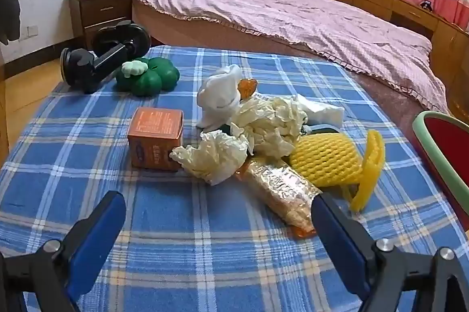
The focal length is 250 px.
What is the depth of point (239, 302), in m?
0.146
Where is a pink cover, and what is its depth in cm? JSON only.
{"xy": [283, 21], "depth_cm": 100.4}
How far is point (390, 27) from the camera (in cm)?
145.5
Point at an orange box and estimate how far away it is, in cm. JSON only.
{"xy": [156, 138], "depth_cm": 21.5}
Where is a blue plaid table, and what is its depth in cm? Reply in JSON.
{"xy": [182, 263], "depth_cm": 16.9}
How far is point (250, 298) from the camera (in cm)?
14.9
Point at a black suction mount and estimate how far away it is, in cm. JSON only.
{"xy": [101, 57], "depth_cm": 33.9}
